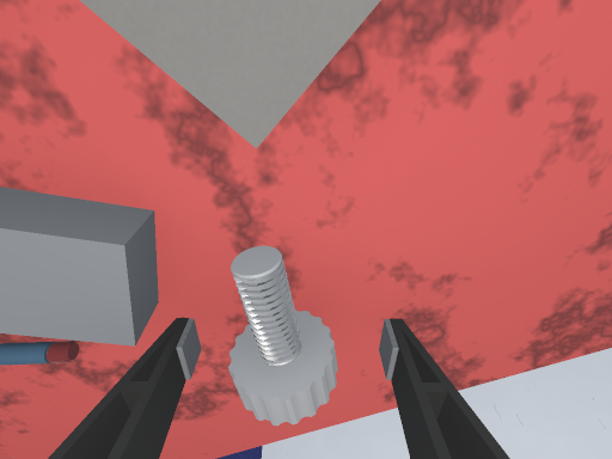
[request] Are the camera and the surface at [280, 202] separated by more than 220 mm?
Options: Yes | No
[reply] No
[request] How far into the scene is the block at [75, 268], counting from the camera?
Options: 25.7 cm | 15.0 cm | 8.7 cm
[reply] 8.7 cm
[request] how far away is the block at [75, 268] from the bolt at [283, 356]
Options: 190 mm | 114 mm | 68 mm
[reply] 68 mm
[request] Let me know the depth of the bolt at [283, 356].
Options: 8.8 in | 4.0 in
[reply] 4.0 in
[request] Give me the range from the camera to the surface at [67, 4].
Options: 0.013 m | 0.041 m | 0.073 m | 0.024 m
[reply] 0.073 m
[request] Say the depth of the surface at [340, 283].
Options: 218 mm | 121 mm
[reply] 121 mm
